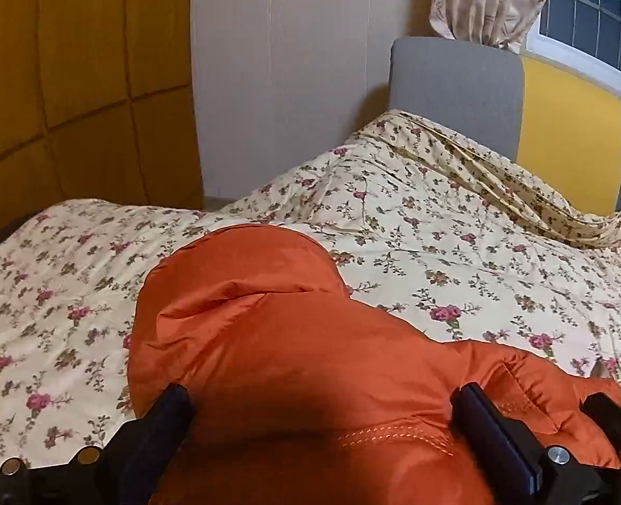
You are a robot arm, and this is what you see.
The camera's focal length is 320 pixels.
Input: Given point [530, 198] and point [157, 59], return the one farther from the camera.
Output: point [157, 59]
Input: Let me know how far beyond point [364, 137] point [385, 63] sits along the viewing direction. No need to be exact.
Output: 223 millimetres
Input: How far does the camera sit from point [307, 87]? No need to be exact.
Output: 1247 millimetres
